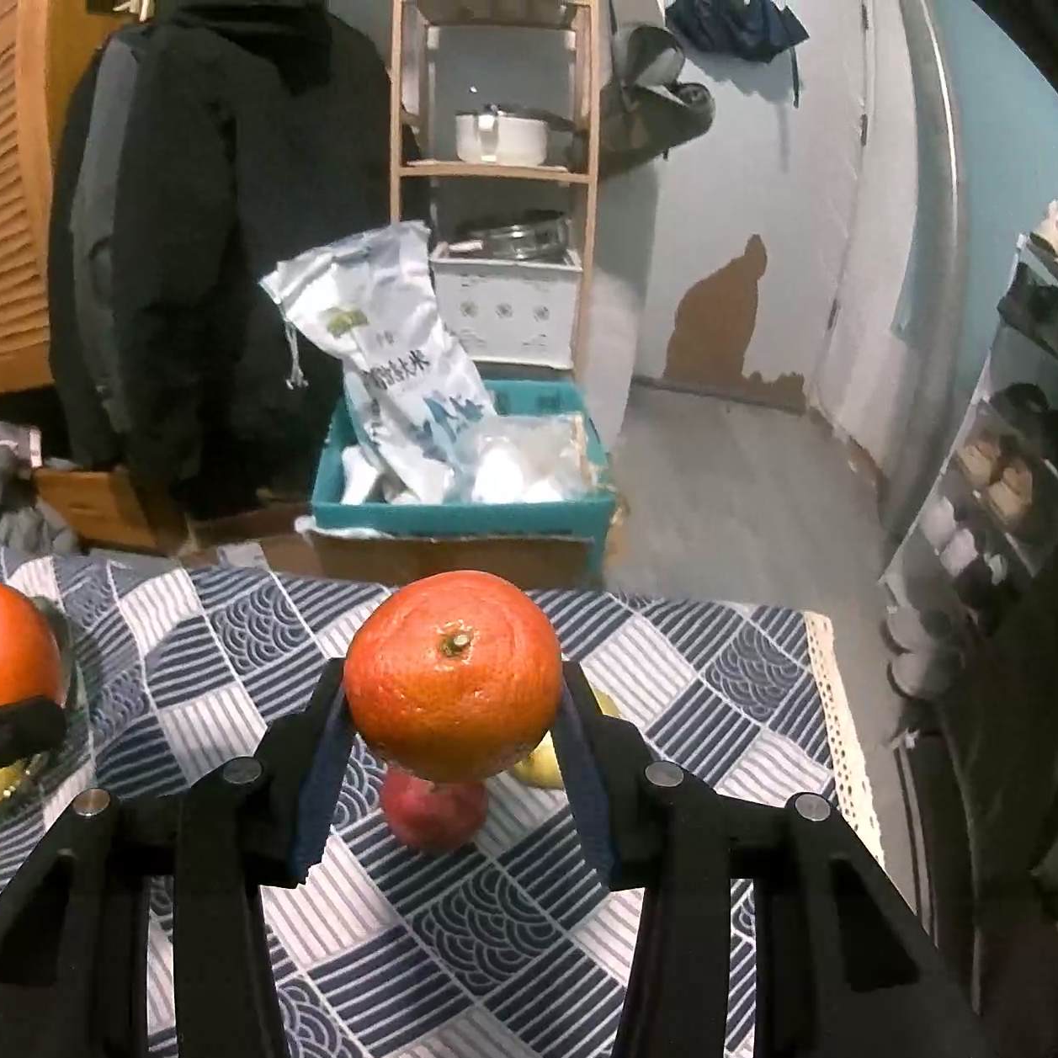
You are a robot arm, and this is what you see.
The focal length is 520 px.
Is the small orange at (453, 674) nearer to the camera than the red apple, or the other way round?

The closer one is the small orange.

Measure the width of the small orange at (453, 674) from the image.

Somewhere near 1.7 inches.

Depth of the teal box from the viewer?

Close to 22.9 inches.

